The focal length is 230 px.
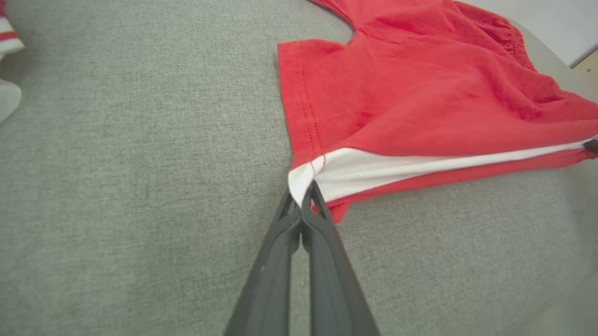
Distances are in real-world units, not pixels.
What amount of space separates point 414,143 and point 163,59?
0.566 feet

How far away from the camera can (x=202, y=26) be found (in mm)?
169

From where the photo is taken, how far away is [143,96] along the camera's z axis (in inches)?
5.15

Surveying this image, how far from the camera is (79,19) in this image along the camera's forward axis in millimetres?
150

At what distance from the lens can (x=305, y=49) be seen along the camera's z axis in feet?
0.568

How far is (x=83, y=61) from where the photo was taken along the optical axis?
0.134 metres

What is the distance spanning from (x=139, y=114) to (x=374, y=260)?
152mm

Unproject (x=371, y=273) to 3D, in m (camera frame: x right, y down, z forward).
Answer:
(0.040, 0.060, 0.121)

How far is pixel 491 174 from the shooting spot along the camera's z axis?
176 mm

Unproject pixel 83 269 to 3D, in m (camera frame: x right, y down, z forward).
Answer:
(-0.091, 0.047, 0.094)

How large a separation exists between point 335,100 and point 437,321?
0.147m

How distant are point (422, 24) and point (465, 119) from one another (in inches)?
4.70

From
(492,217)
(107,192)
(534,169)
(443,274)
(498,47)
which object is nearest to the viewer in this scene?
(107,192)

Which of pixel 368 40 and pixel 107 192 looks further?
pixel 368 40

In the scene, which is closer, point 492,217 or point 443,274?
point 443,274

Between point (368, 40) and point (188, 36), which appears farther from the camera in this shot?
point (368, 40)

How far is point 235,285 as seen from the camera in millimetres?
105

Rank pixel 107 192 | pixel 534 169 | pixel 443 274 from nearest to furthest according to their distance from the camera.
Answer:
pixel 107 192, pixel 443 274, pixel 534 169

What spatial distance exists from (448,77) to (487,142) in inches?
2.63

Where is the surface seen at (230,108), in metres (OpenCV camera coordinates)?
(-0.040, -0.032, 0.140)

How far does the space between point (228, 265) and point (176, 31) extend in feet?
0.531

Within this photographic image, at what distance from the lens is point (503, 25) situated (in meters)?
0.265

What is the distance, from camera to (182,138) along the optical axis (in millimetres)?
125
